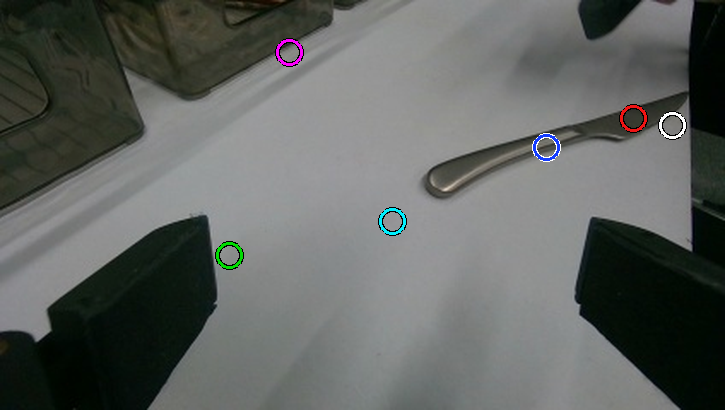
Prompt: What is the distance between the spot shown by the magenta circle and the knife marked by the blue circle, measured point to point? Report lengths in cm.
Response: Somewhere around 18.3 cm.

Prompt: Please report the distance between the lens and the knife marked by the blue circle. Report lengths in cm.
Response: 21.4 cm from the camera.

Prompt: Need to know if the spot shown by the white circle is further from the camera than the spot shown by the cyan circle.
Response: yes

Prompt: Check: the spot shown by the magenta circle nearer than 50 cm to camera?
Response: yes

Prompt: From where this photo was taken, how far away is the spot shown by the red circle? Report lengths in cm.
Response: Roughly 24.0 cm from the viewpoint.

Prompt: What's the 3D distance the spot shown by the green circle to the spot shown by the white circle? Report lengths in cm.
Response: They're about 28.6 cm apart.

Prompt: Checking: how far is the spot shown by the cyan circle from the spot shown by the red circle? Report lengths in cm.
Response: Close to 18.7 cm.

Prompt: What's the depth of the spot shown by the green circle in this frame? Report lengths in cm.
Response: Its depth is about 15.4 cm.

